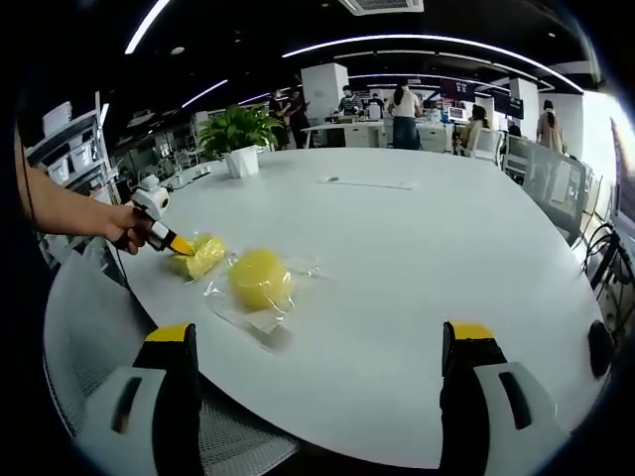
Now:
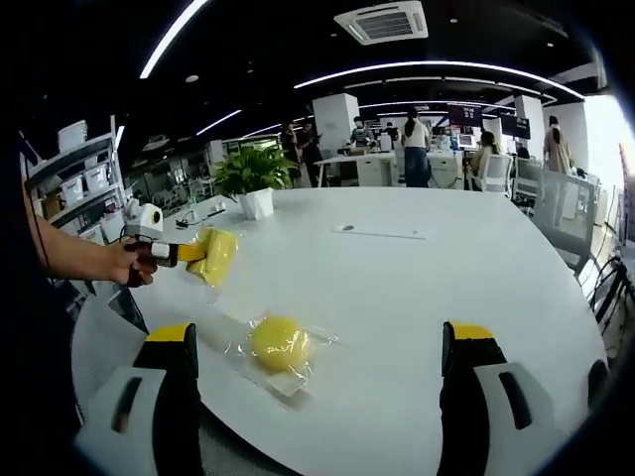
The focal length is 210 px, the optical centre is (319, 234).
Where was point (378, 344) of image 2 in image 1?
[366, 279]
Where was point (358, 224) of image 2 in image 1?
[344, 176]
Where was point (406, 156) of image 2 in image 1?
[394, 124]
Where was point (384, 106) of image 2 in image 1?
[374, 77]
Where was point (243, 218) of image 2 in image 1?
[228, 177]
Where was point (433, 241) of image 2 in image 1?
[420, 192]
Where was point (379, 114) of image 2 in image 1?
[369, 85]
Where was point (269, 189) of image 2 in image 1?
[254, 147]
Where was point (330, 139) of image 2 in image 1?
[318, 107]
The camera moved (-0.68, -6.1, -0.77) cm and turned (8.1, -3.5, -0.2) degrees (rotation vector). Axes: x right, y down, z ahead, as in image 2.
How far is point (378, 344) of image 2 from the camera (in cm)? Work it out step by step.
Same point in image 1: (366, 279)
Lens distortion: too large to triangulate
Estimated depth ≈ 26.3 cm
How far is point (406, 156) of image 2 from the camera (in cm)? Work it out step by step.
Same point in image 1: (394, 124)
Lens distortion: too large to triangulate
Estimated depth ≈ 247.8 cm
